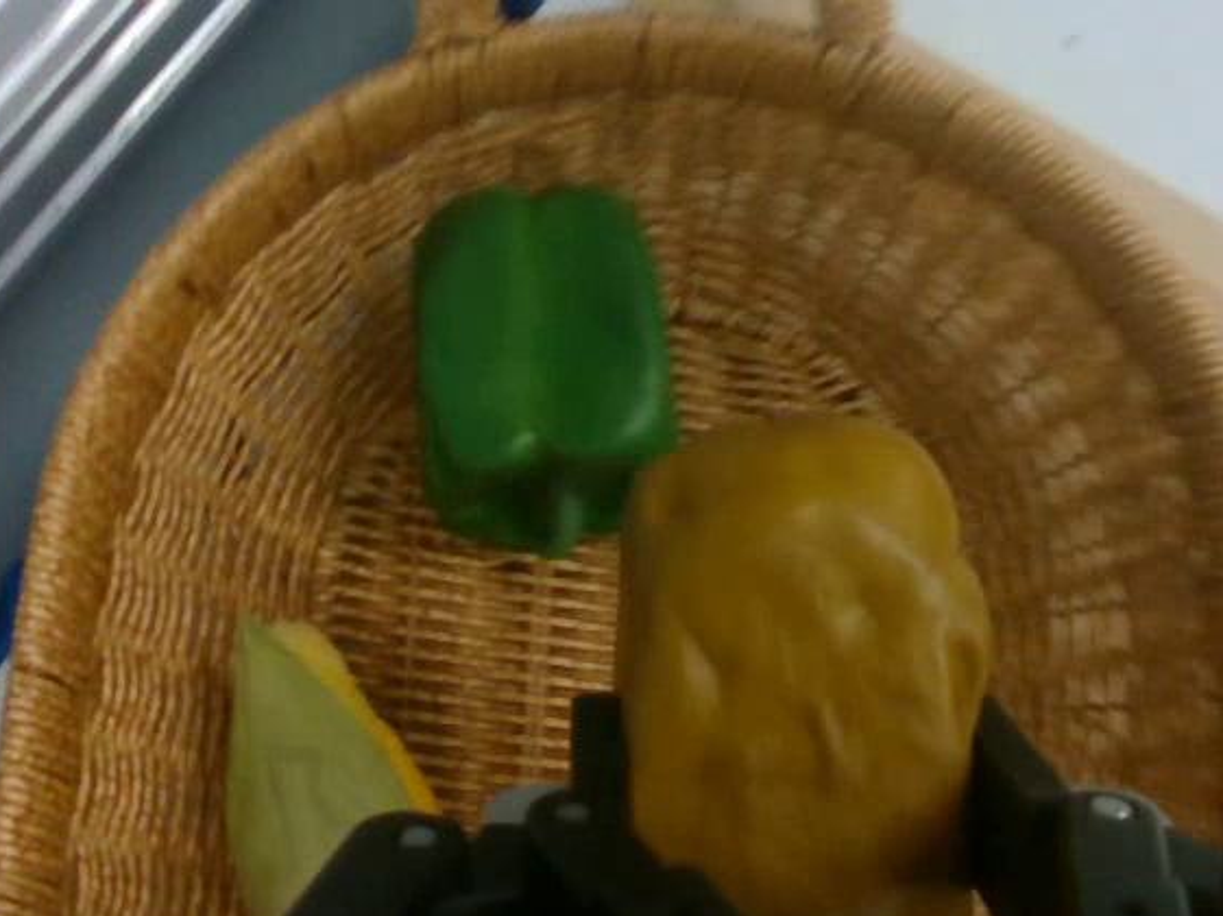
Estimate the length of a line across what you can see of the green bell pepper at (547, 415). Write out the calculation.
True size ≈ 9.3 cm
Opposite edges: (539, 193), (553, 557)
Apparent size = √((553 - 539)² + (557 - 193)²) = 364 px
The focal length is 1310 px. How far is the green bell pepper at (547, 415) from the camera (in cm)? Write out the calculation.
Depth = focal length · true size / apparent size = 1310 · 9.3 / 364 = 33.5 cm
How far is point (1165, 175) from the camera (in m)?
0.39
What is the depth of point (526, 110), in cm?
33.4
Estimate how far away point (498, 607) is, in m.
0.36
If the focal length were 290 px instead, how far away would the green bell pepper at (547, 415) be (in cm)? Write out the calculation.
Depth = focal length · true size / apparent size = 290 · 9.3 / 364 = 7.4 cm
